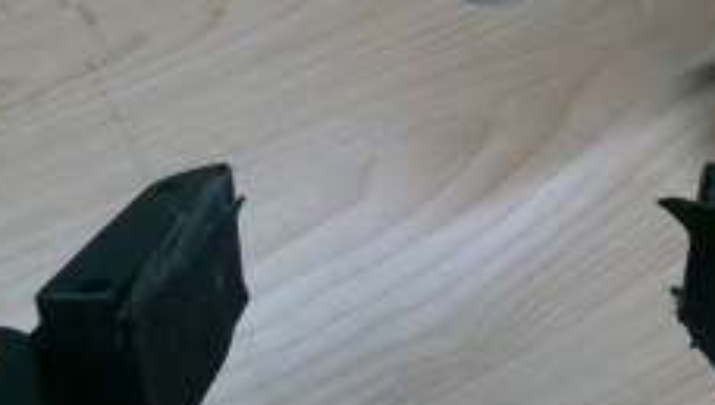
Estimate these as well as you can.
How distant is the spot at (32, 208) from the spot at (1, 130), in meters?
Roughly 0.038 meters in a straight line.
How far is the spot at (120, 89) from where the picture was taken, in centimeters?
It's roughly 26.1 centimeters from the lens.
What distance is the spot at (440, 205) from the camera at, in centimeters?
The depth is 23.1 centimeters.
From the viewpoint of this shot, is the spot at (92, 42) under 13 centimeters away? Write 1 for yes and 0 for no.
0
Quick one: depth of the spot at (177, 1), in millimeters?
288 millimeters from the camera.
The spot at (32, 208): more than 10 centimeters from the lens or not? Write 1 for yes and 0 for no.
1
